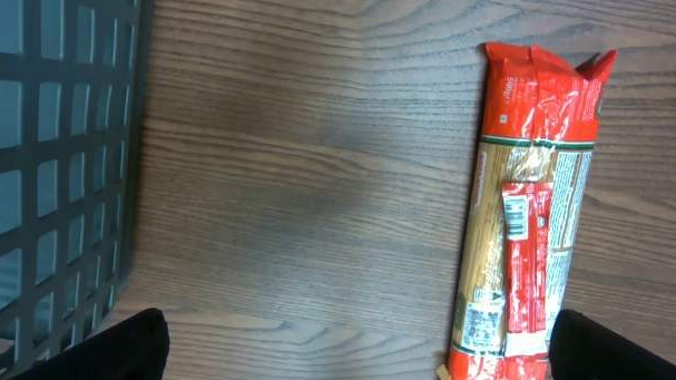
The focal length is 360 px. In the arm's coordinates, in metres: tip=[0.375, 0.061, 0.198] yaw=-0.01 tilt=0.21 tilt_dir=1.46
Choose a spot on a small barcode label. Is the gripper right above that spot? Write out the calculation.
Small barcode label: at (516, 202)
Going straight down, the gripper lands at: (348, 181)
Gap right in the picture ~ 0.120 m
Gap up in the picture ~ -0.007 m
Picture right, in the arm's axes = (cos(yaw), sin(yaw)) = (cos(-0.01), sin(-0.01)) = (1.000, -0.010)
Picture up, in the arm's axes = (-sin(yaw), cos(yaw)) = (0.010, 1.000)
Move = gap right * picture right + gap up * picture up = 0.120 * (1.000, -0.010) + (-0.007) * (0.010, 1.000) = (0.120, -0.008) m
Goal = tip + move = (0.375, 0.061) + (0.120, -0.008) = (0.495, 0.053) m
Distance to move = sqrt(0.120**2 + (-0.008)**2) = 0.120 m
Lined up (within 0.02 m)? 0.120 >= 0.02, so no
